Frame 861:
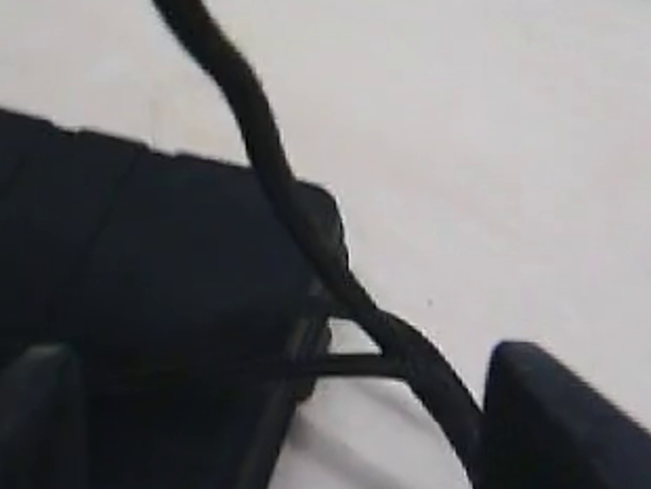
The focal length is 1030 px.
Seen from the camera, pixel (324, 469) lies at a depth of 14.0 inches.
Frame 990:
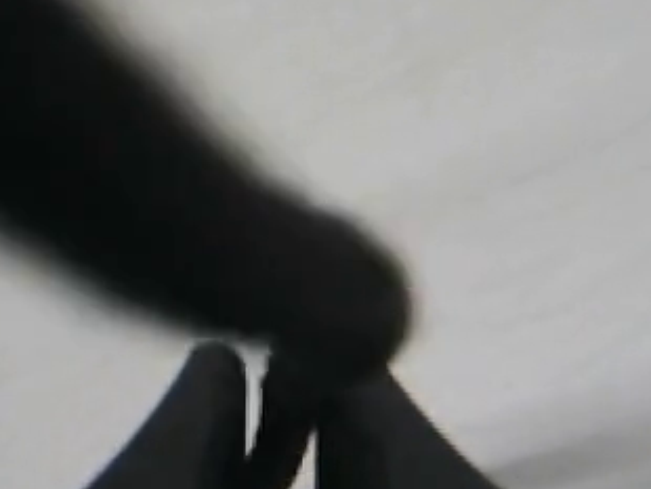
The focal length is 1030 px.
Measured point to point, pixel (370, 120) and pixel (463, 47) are 1.0 inches apart.
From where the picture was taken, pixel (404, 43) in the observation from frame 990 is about 9.5 inches away.
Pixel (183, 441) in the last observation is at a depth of 3.8 inches.
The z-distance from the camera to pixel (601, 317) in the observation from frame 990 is 8.5 inches.
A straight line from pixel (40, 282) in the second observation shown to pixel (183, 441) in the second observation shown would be 6.9 inches long.
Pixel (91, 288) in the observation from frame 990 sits 10.1 inches from the camera.
